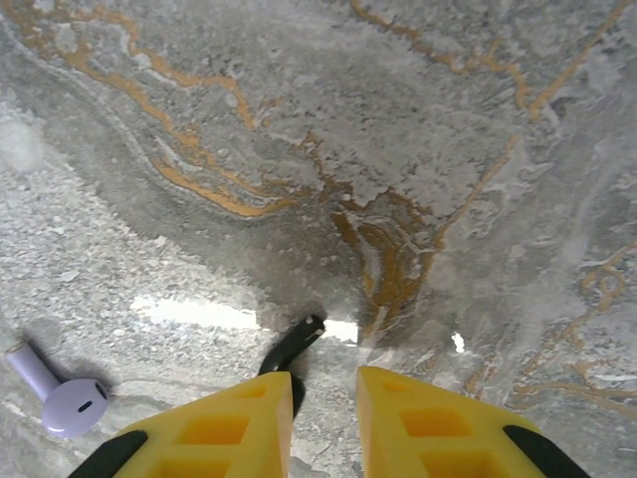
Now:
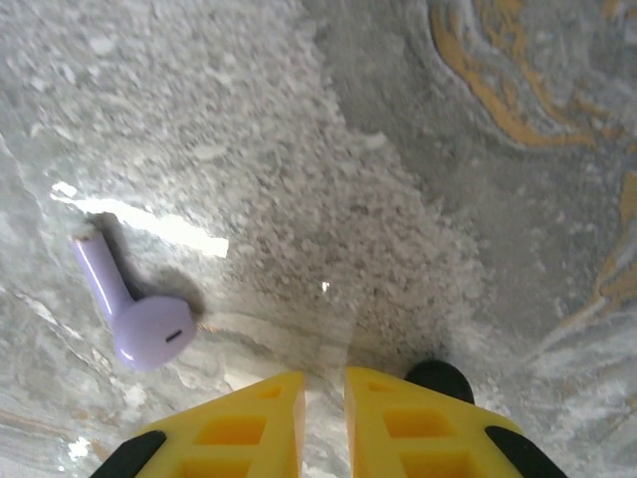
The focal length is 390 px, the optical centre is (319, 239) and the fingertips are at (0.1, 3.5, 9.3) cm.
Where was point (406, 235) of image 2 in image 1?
[213, 296]
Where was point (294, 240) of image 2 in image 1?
[144, 318]
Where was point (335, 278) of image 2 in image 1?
[184, 339]
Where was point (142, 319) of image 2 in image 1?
[60, 397]
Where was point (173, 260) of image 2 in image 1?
[79, 351]
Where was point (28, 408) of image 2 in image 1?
out of view
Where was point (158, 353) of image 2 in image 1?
[83, 420]
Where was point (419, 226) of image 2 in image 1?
[217, 288]
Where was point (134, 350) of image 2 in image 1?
[63, 420]
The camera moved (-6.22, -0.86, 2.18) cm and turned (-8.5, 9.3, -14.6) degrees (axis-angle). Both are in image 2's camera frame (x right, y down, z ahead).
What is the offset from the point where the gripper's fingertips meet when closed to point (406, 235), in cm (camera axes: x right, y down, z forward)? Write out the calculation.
In image 1: (213, 296)
Lens distortion: small
Corrected for the turn = (213, 296) rotated by (8.5, -9.3, 14.6) degrees = (138, 202)
Disparity in x = 138 − 406 = -268 px
Pixels from centre = 138 − 319 = -181 px
Depth = (focal length × move right − pixels from centre × move ahead) ÷ disparity = (390 × (-6.22) − (-181) × 2.18) ÷ (-268) = (-2425.8 − (-394.58)) ÷ (-268) = -2031.22 ÷ (-268) = 7.6 cm
Right of the camera = (x − centre x) × depth ÷ focal length = (406 − 319) × 7.6 ÷ 390 = 1.7 cm
Down from the camera = (y − centre y) × depth ÷ focal length = (235 − 239) × 7.6 ÷ 390 = -0.1 cm
Offset = (right, down, depth) − fingertips = (1.7, -0.1, 7.6) − (0.1, 3.5, 9.3) = (1.6, -3.6, -1.7) cm
Would the fingertips close on that exact spot? no
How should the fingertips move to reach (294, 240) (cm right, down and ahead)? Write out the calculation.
In image 1: (144, 318)
Lens distortion: small
Corrected for the turn = (144, 318) rotated by (8.5, -9.3, 14.6) degrees = (56, 206)
Disparity in x = 56 − 294 = -238 px
Pixels from centre = 56 − 319 = -263 px
Depth = (focal length × move right − pixels from centre × move ahead) ÷ disparity = (390 × (-6.22) − (-263) × 2.18) ÷ (-238) = (-2425.8 − (-573.34)) ÷ (-238) = -1852.46 ÷ (-238) = 7.8 cm
Right of the camera = (x − centre x) × depth ÷ focal length = (294 − 319) × 7.8 ÷ 390 = -0.5 cm
Down from the camera = (y − centre y) × depth ÷ focal length = (240 − 239) × 7.8 ÷ 390 = 0.0 cm
Offset = (right, down, depth) − fingertips = (-0.5, 0.0, 7.8) − (0.1, 3.5, 9.3) = (-0.6, -3.5, -1.5) cm
Would the fingertips close on that exact spot? no
